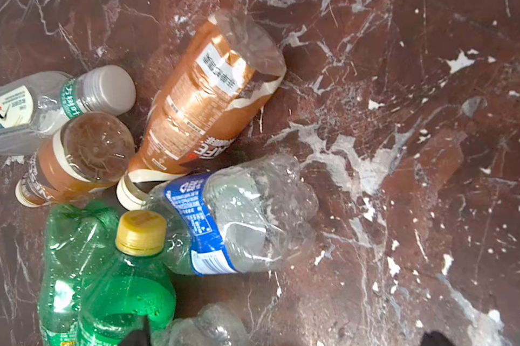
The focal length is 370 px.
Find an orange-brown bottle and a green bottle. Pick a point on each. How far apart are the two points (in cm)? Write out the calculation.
Orange-brown bottle: at (79, 162), depth ~ 27.2 cm
Green bottle: at (79, 229), depth ~ 27.0 cm
Gap across the image ~ 4.7 cm
Depth gap = 27.2 - 27.0 = 0.2 cm
Total distance = sqrt(gap across the image**2 + depth gap**2) = sqrt(4.7**2 + 0.2**2) = 4.7 cm
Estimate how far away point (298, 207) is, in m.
0.208
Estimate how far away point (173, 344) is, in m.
0.208
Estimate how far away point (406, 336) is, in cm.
19.7
